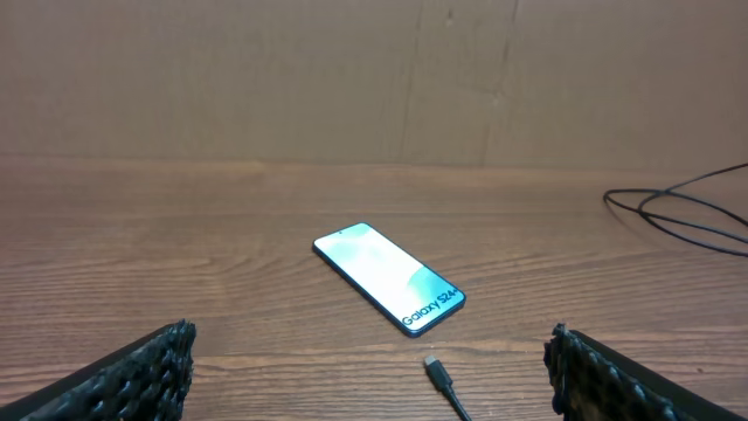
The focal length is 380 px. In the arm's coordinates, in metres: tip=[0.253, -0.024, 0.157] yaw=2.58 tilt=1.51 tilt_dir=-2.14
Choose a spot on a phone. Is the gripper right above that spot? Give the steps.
Phone: pixel (411, 294)
Where the gripper would land: below the image
Error right in the image ≈ 0.051 m
Error up in the image ≈ 0.201 m
Image right, in the arm's axes = (cos(yaw), sin(yaw)) = (cos(2.58), sin(2.58)) = (-0.846, 0.533)
Image up, in the arm's axes = (-sin(yaw), cos(yaw)) = (-0.533, -0.846)
Move = error right × image right + error up × image up = 0.051 × (-0.846, 0.533) + 0.201 × (-0.533, -0.846) = (-0.150, -0.143) m
Target = tip + move = (0.253, -0.024) + (-0.150, -0.143) = (0.103, -0.167) m
Length of the move = √((-0.150)² + (-0.143)²) = 0.207 m
Lined up (within 0.02 m)? 0.207 ≥ 0.02, so no
